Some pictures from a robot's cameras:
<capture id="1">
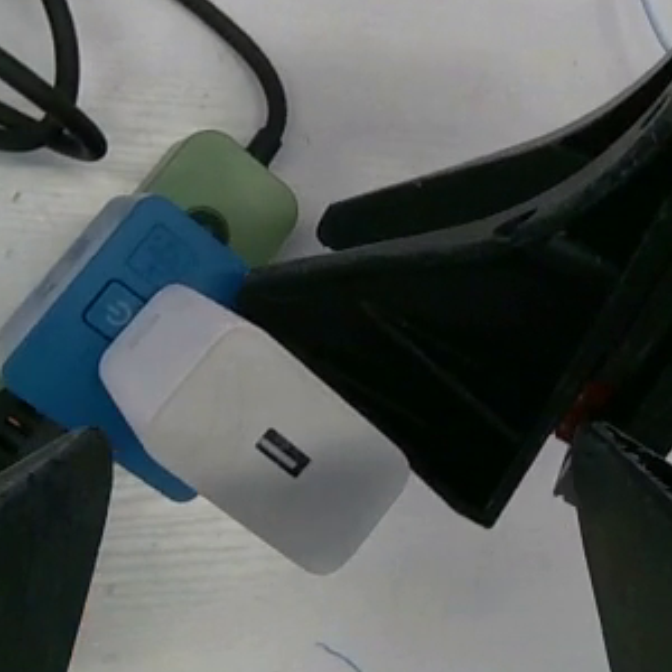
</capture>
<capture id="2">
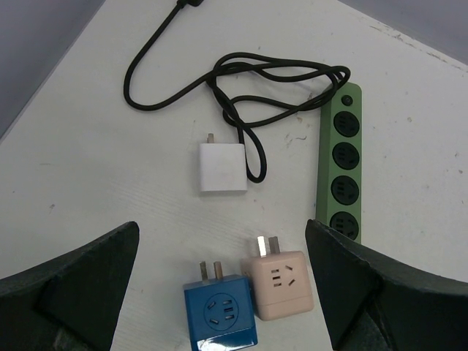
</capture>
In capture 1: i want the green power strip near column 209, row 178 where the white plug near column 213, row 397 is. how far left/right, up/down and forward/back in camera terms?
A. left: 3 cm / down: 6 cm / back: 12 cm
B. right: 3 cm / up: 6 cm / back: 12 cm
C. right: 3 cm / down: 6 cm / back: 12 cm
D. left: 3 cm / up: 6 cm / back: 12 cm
C.

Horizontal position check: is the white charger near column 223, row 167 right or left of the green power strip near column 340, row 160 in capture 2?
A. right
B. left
B.

